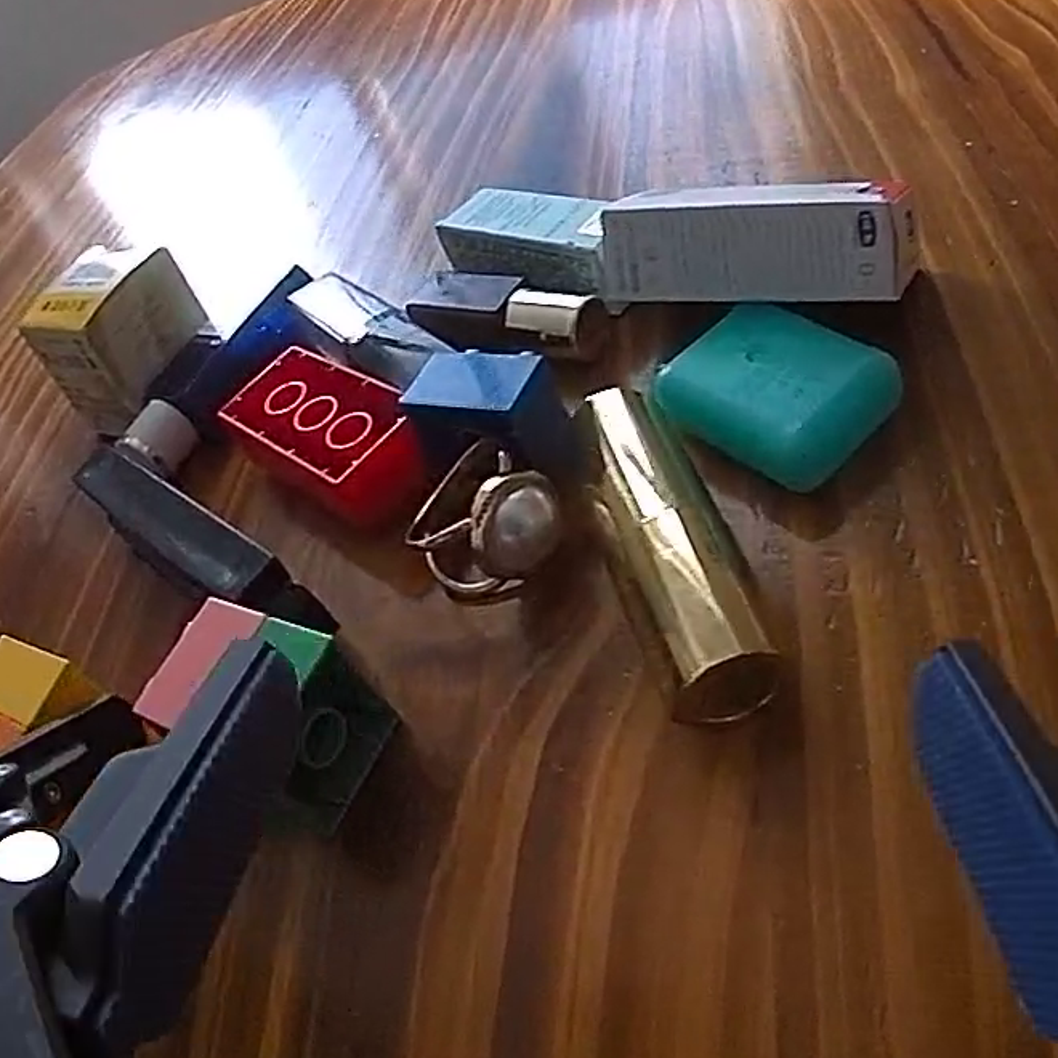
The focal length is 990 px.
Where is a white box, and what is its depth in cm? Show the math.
Location: (786, 244)
Opposite edges: (758, 187), (762, 300)
Apparent size = sqrt((762 - 758)**2 + (300 - 187)**2) = 113 px
True size ~ 2.8 cm
Distance from the camera = focal length * true size / apparent size = 990 * 2.8 / 113 = 24.5 cm
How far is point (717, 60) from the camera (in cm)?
40.0
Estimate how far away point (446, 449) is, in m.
0.23
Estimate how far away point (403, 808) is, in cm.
18.1
